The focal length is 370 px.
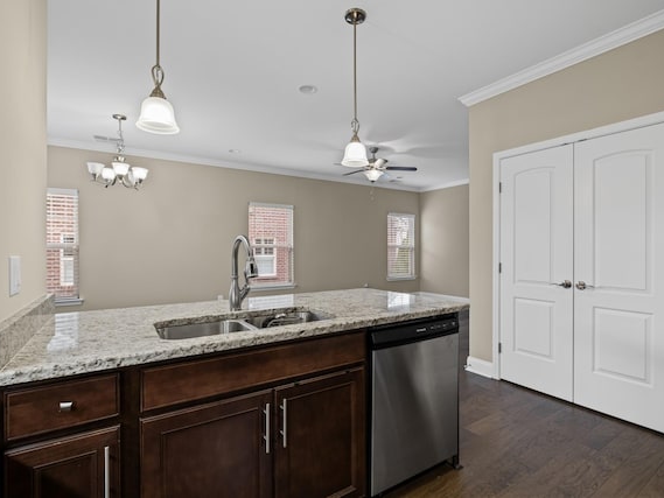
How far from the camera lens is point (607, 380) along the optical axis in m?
2.73

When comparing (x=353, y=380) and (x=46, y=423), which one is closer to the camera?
(x=46, y=423)

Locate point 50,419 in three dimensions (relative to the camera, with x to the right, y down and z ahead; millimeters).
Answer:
(-837, 508, 1111)

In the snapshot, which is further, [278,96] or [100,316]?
[278,96]

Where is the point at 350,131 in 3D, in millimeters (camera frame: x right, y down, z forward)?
(249, -1542, 4776)

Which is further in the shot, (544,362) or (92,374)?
(544,362)

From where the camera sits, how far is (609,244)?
2712mm

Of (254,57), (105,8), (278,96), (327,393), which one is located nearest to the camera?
(327,393)

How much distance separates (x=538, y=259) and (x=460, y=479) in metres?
1.99

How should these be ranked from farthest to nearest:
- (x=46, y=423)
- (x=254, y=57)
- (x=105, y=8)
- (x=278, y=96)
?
(x=278, y=96)
(x=254, y=57)
(x=105, y=8)
(x=46, y=423)

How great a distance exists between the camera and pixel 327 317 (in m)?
1.95

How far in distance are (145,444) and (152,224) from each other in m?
4.98

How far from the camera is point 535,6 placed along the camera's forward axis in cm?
232

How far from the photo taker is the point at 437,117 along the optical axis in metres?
4.22

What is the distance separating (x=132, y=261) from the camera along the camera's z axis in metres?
5.49

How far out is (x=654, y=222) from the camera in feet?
8.12

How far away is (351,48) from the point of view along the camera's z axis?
112 inches

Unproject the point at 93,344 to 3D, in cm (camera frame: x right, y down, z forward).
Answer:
(-83, 34, 130)

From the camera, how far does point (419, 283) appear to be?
879 centimetres

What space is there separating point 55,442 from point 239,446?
23.5 inches

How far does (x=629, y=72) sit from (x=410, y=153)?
326 centimetres

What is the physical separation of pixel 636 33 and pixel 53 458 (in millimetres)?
3955

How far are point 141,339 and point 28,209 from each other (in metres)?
0.75
